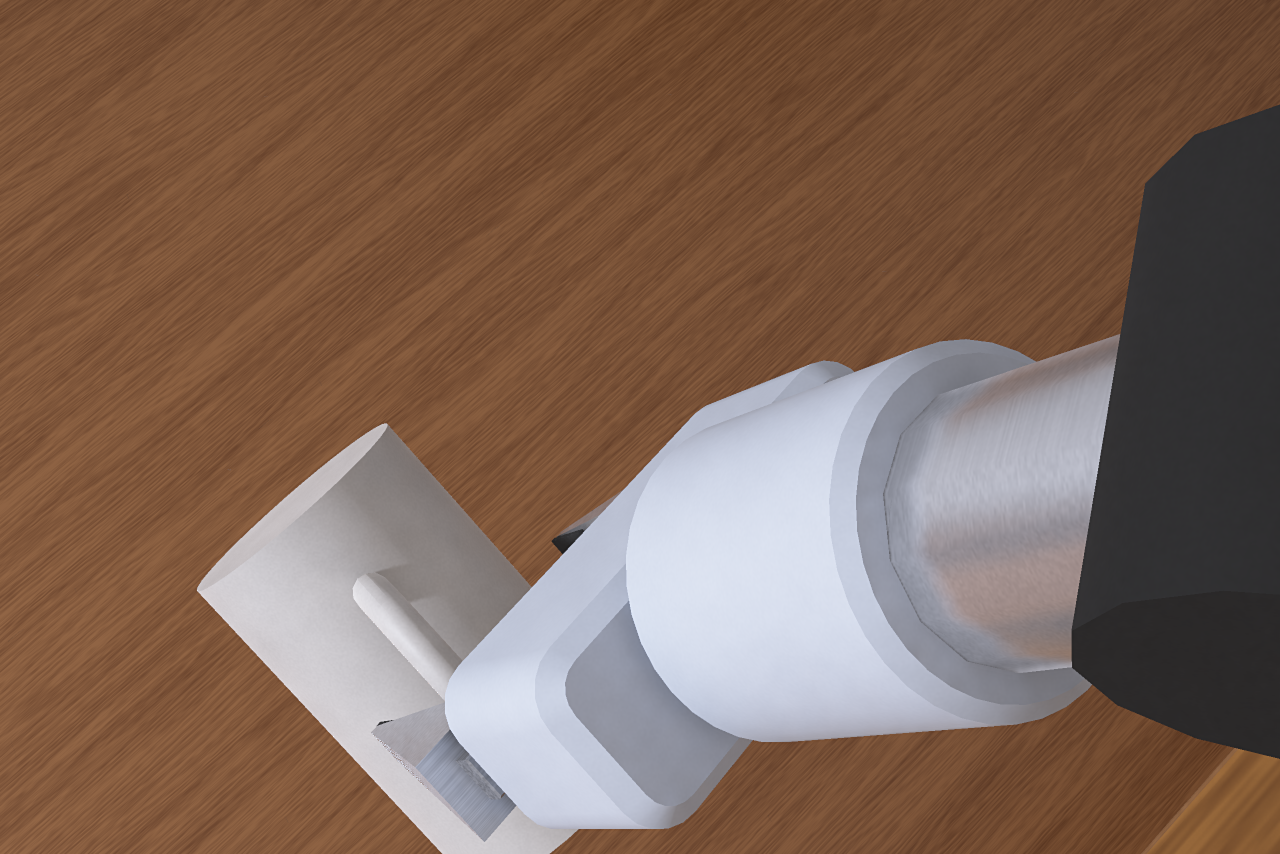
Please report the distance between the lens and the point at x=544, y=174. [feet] 5ft
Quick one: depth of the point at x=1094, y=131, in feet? 5ft
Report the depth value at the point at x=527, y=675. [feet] 1ft
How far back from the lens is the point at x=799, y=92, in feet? 5ft
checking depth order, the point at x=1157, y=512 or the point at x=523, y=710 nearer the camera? The point at x=1157, y=512
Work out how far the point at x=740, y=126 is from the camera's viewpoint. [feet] 5ft
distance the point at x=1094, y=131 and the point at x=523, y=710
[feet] 5ft
